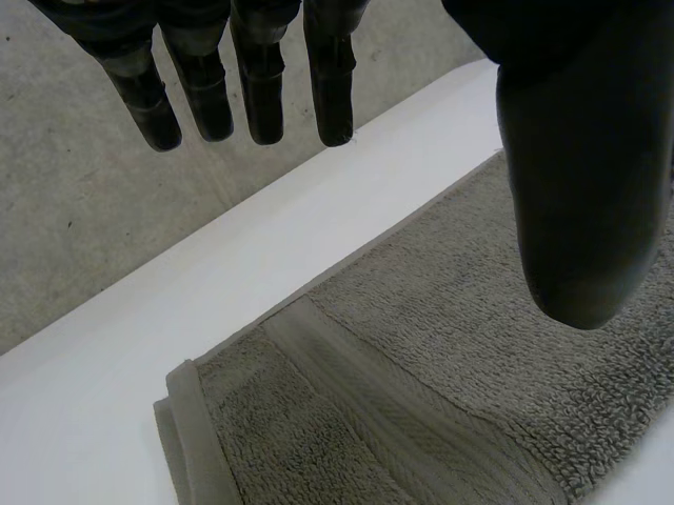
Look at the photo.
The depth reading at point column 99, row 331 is 466 millimetres.
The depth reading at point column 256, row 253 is 482 millimetres.
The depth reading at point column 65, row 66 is 530 millimetres.
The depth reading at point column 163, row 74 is 599 millimetres.
